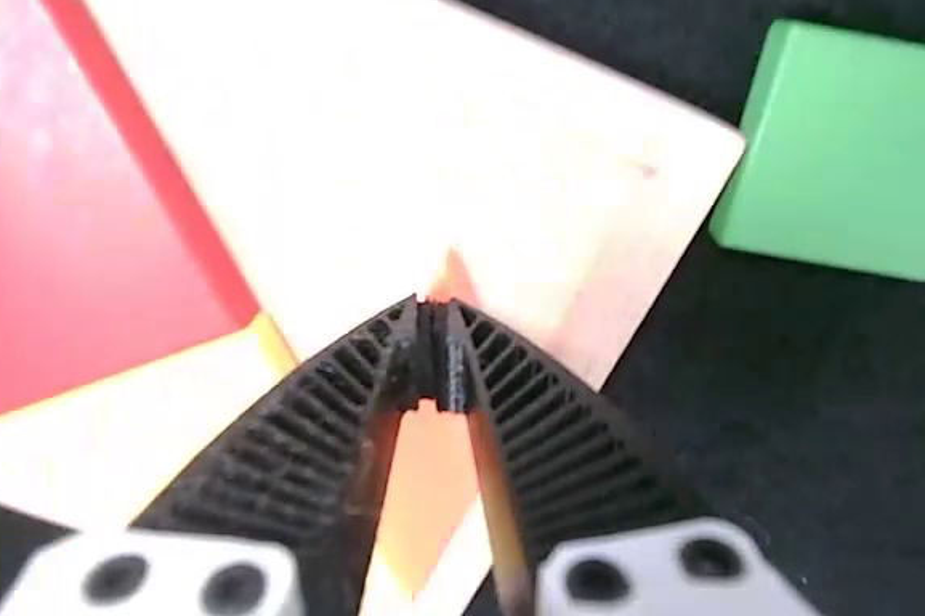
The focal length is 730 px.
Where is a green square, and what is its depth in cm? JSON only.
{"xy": [868, 130], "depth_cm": 11.0}
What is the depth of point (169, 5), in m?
0.11
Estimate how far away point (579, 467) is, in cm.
9.2
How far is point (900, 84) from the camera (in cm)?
10.8
